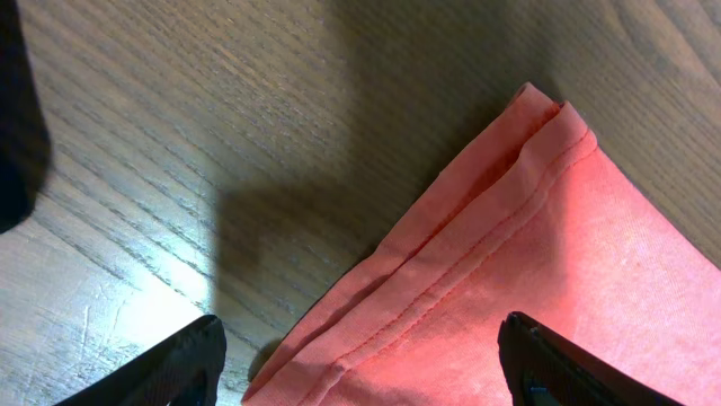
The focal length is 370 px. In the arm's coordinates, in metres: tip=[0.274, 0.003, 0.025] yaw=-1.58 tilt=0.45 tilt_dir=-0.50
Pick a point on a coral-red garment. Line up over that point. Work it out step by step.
Coral-red garment: at (532, 236)
Going straight down, the gripper lands at: (337, 289)
Error right in the picture ≈ 0.077 m
Error up in the picture ≈ 0.019 m
Picture right, in the arm's axes = (cos(yaw), sin(yaw)) = (cos(-1.58), sin(-1.58)) = (-0.009, -1.000)
Picture up, in the arm's axes = (-sin(yaw), cos(yaw)) = (1.000, -0.009)
Move = error right * picture right + error up * picture up = 0.077 * (-0.009, -1.000) + 0.019 * (1.000, -0.009) = (0.018, -0.077) m
New position = tip + move = (0.274, 0.003) + (0.018, -0.077) = (0.292, -0.074) m
Distance to move = sqrt(0.018^2 + (-0.077)^2) = 0.079 m
Lined up before moving (within 0.02 m)? 0.079 >= 0.02, so no
